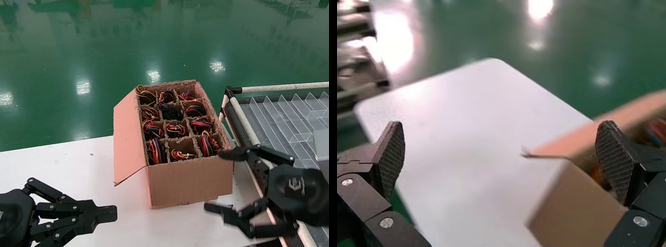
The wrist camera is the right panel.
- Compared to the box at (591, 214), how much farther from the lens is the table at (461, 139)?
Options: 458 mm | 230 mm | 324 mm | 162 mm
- 458 mm
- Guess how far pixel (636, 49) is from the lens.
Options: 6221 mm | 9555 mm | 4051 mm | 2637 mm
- 2637 mm
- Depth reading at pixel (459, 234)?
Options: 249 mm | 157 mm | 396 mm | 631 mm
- 631 mm
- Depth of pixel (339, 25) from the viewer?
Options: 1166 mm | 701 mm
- 1166 mm
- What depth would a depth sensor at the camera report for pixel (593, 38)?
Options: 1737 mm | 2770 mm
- 2770 mm
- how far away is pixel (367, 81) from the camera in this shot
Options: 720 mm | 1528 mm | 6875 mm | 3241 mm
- 1528 mm
